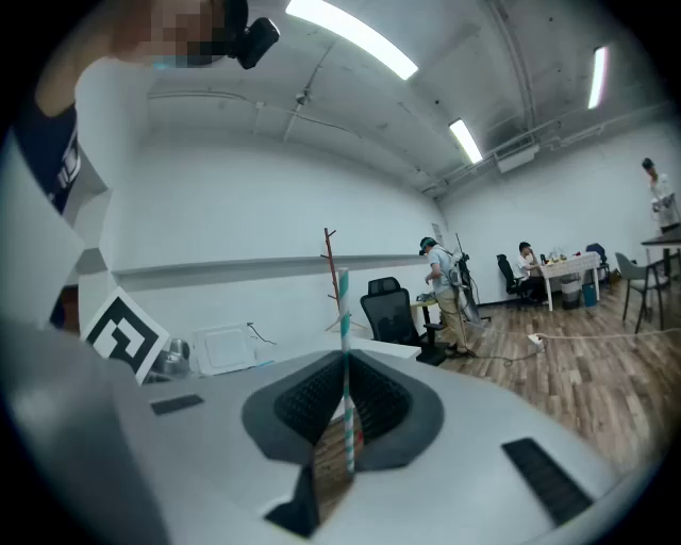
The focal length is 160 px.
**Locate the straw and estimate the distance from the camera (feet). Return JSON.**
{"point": [343, 309], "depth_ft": 0.4}

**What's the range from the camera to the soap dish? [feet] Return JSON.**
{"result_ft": null}

